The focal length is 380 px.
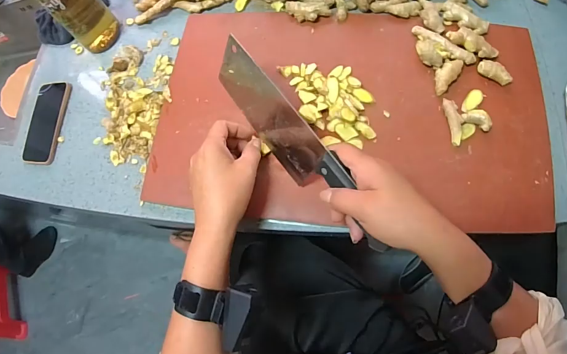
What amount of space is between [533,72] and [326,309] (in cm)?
44.4

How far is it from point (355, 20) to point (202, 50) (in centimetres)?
22.8

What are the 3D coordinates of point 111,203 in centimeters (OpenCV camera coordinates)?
(-23.8, 4.2, 49.0)

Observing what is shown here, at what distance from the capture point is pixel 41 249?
1324mm

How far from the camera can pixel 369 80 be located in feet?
1.543

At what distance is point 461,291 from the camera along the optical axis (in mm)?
321

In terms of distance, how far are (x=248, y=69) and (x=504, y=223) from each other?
1.155ft

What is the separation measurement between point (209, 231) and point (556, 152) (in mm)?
457

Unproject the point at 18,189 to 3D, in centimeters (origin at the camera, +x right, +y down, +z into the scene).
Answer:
(-44.5, 3.7, 52.5)

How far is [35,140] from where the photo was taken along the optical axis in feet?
1.725

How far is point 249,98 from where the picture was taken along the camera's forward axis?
43.6cm

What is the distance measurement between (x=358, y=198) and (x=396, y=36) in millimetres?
273

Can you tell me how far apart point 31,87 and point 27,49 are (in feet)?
1.587

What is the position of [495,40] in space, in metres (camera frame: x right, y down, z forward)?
(0.305, -0.179, 0.446)

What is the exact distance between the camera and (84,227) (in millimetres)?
1350

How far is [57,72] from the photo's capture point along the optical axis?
57.4cm

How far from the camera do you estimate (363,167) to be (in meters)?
0.340

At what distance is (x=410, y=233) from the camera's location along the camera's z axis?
0.313 m
